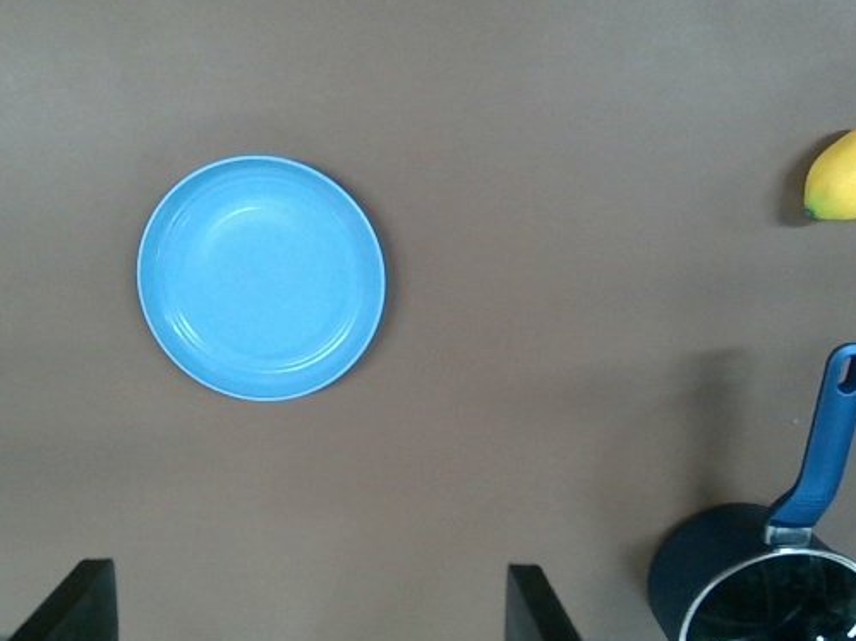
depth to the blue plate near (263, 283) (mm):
552
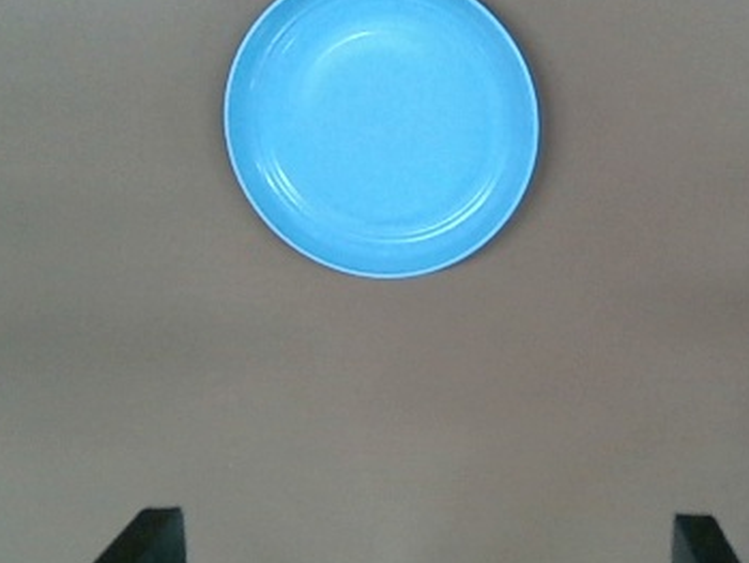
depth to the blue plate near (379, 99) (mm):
538
